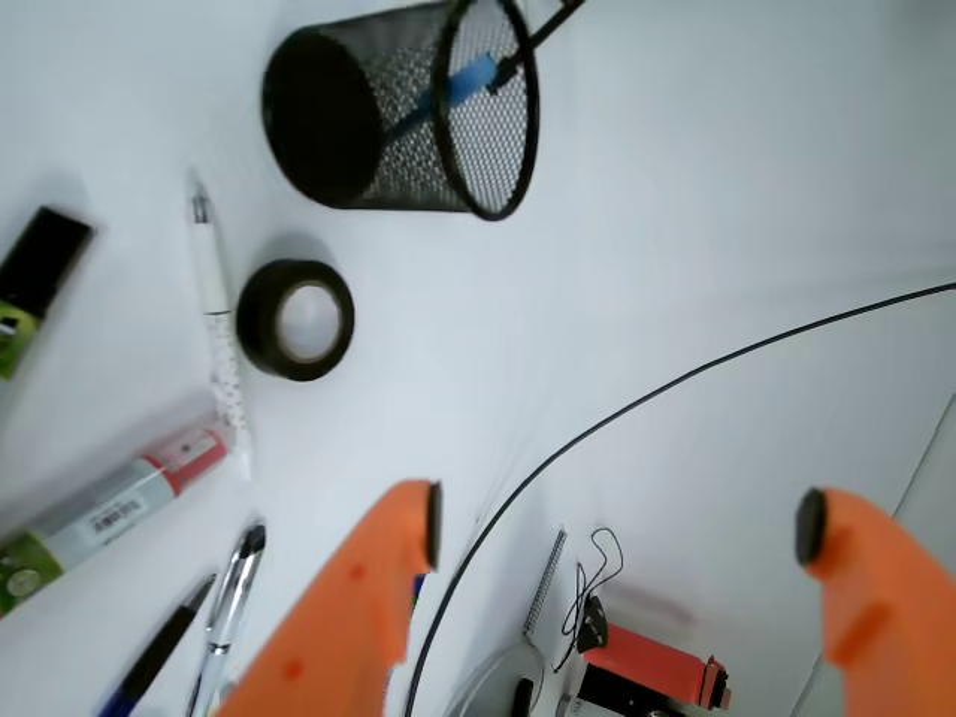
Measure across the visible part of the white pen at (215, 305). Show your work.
True size ~ 12.5 cm
Opposite edges: (197, 182), (237, 454)
Apparent size = sqrt((237 - 197)**2 + (454 - 182)**2) = 275 px
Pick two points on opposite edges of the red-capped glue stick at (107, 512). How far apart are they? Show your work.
True size ~ 2.2 cm
Opposite edges: (90, 487), (122, 534)
Apparent size = sqrt((122 - 90)**2 + (534 - 487)**2) = 57 px
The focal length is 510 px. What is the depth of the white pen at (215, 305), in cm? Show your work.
Depth = focal length * true size / apparent size = 510 * 12.5 / 275 = 23.2 cm
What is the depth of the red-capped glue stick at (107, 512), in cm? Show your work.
Depth = focal length * true size / apparent size = 510 * 2.2 / 57 = 19.7 cm
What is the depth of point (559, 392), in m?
0.65
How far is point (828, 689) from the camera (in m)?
0.97
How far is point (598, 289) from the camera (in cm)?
65.9
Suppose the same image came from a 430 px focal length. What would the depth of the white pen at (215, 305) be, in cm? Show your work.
Depth = focal length * true size / apparent size = 430 * 12.5 / 275 = 19.5 cm
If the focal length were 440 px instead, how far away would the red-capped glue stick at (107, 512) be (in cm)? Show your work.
Depth = focal length * true size / apparent size = 440 * 2.2 / 57 = 17.0 cm
